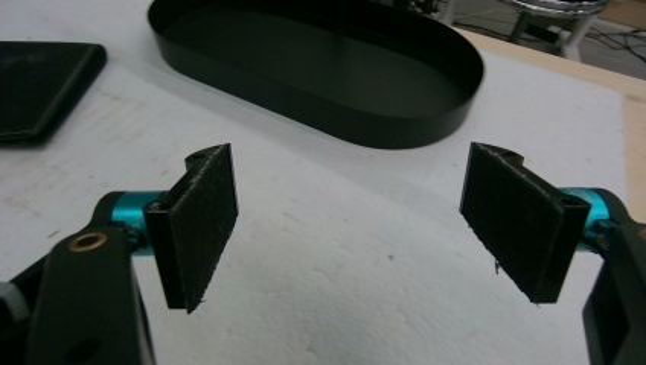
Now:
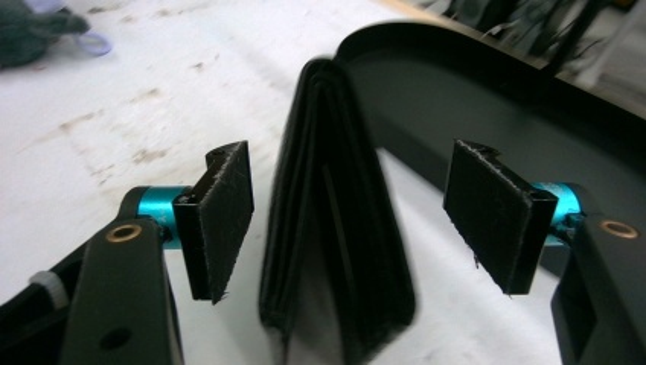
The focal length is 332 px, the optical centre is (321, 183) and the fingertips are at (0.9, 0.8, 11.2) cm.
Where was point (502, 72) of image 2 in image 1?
[311, 5]
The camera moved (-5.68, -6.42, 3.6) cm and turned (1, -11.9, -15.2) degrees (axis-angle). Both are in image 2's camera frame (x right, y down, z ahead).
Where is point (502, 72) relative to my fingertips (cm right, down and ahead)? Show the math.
Same point in image 1: (311, 5)
Lens distortion: small
With the camera's turn undone = (311, 5) rotated by (-1, 11.9, 15.2) degrees = (427, 20)
Shift in x = 427 - 502 = -75 px
Pixels from centre = 427 - 321 = 106 px
Depth = (focal length * move right - pixels from centre * move ahead) / shift = (332 * (-5.68) - 106 * 3.6) / (-75) = (-1885.76 - 381.6) / (-75) = -2267.36 / (-75) = 30.2 cm
Right of the camera ~ 16.5 cm
Down from the camera ~ -10.3 cm
Offset = (right, down, depth) - fingertips = (16.5, -10.3, 30.2) - (0.9, 0.8, 11.2) = (15.6, -11.1, 19.0) cm
Would closing now pinch that exact spot? no
